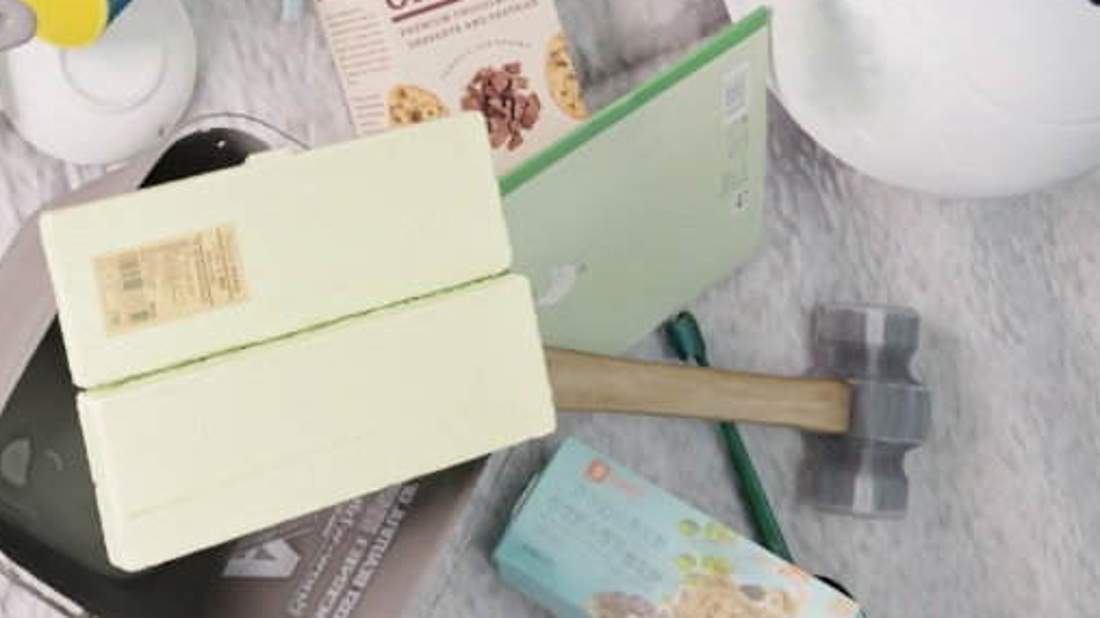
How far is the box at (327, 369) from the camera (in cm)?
75.5
